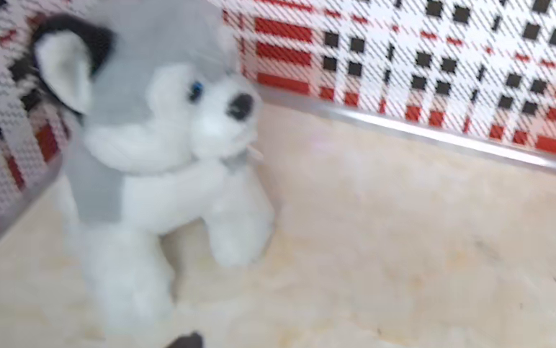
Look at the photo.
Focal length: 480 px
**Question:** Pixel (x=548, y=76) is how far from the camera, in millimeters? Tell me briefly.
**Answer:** Estimated at 489 mm.

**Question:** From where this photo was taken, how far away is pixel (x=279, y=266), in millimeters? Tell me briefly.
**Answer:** Somewhere near 457 mm.

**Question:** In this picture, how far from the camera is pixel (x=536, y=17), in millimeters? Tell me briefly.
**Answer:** Its depth is about 444 mm.

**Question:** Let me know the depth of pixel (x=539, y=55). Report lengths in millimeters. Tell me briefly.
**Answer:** It's roughly 474 mm from the lens.

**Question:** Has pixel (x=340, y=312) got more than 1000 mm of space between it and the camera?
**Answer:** No

